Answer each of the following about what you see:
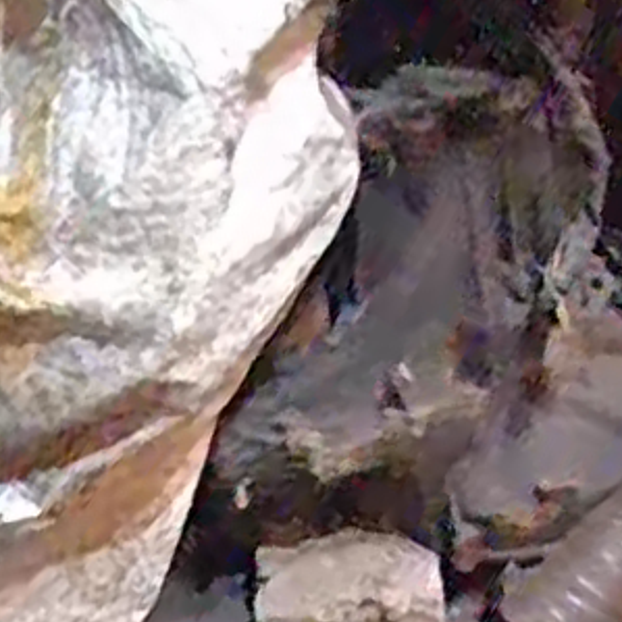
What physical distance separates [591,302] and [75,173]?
549 mm

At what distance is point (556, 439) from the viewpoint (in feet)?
3.351

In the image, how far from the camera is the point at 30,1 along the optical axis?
28.07 inches

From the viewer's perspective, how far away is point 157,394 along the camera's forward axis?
80.7 cm

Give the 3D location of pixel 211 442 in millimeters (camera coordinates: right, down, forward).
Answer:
(-78, 103, 990)

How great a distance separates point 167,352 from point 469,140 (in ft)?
1.025

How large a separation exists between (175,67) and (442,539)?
1.646ft

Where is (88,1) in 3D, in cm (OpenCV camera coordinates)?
(-11.9, -16.6, 70.5)

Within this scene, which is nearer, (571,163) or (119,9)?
(119,9)

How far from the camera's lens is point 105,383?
31.38 inches

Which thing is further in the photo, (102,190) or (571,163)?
(571,163)

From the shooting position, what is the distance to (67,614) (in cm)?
97.1

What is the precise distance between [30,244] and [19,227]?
0.037ft

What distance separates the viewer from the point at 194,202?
75.9 cm

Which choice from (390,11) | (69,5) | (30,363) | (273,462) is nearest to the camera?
(69,5)

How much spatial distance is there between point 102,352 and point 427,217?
0.313m

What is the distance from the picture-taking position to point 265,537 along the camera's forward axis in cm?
105.3

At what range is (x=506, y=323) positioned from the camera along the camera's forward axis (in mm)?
1011

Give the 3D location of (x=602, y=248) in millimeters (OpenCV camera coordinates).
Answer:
(257, -55, 1103)

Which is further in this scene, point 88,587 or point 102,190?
point 88,587

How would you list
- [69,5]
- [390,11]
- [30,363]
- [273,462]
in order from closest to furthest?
[69,5], [30,363], [390,11], [273,462]

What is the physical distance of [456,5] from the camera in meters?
0.912

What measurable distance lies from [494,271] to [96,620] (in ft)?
1.370
